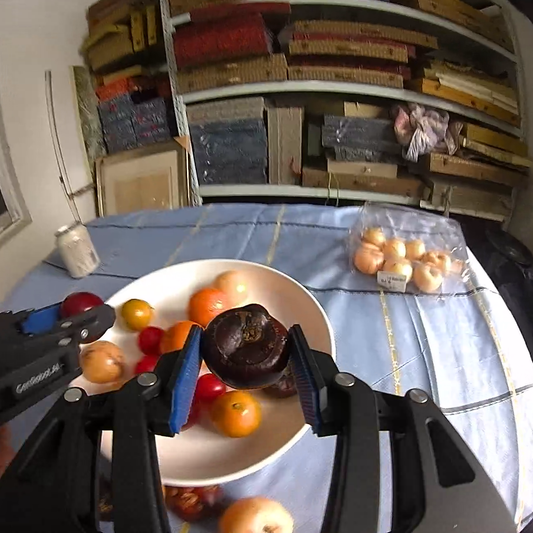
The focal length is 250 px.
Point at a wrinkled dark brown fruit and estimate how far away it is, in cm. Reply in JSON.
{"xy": [245, 352], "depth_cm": 10.8}
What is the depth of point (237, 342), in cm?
11.1
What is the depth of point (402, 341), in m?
0.23
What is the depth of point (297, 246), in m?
0.39
